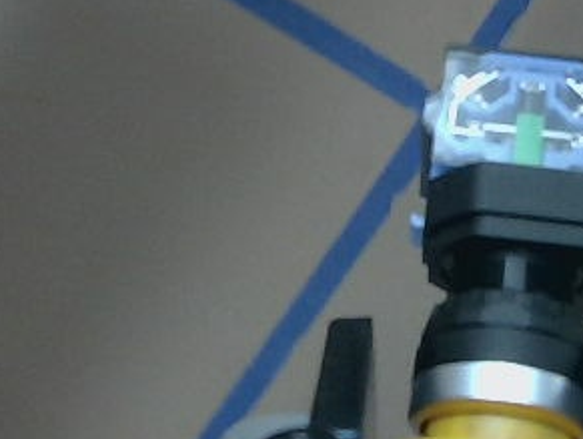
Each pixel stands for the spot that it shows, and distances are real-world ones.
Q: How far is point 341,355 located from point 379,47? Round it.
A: Approximately 15 centimeters
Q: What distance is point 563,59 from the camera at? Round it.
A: Approximately 16 centimeters
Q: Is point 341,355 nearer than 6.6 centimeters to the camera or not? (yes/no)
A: No
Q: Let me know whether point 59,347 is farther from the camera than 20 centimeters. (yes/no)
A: Yes
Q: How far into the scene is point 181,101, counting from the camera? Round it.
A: Approximately 28 centimeters
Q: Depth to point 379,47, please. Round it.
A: Approximately 28 centimeters
